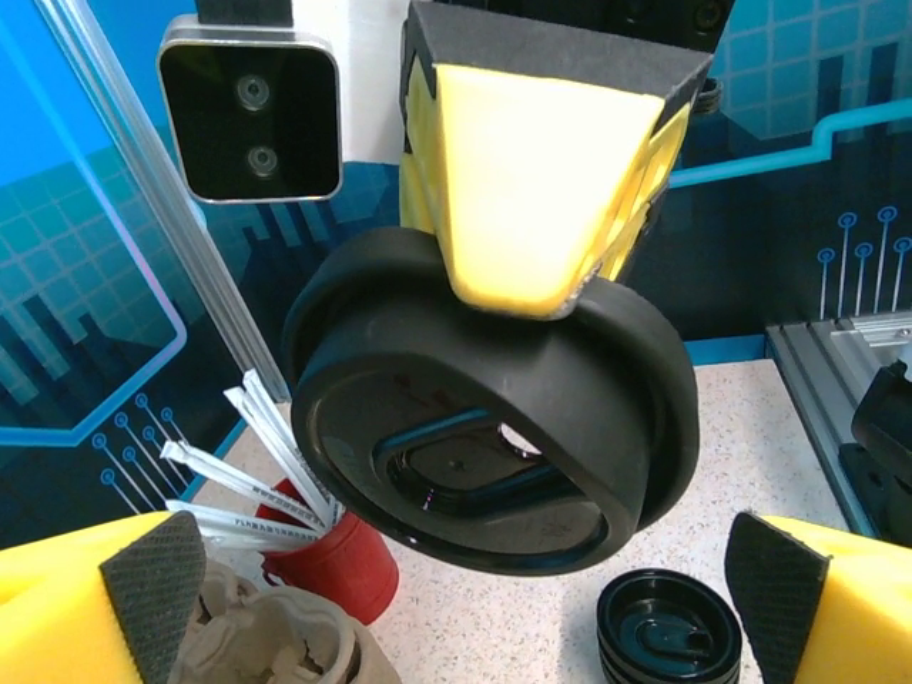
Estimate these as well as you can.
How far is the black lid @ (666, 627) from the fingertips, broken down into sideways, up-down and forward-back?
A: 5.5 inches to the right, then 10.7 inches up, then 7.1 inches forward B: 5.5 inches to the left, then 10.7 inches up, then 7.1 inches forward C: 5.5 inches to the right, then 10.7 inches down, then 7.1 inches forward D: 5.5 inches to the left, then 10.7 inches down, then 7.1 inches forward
C
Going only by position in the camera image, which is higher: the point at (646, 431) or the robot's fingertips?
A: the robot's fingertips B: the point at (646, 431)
B
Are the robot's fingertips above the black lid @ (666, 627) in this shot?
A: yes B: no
A
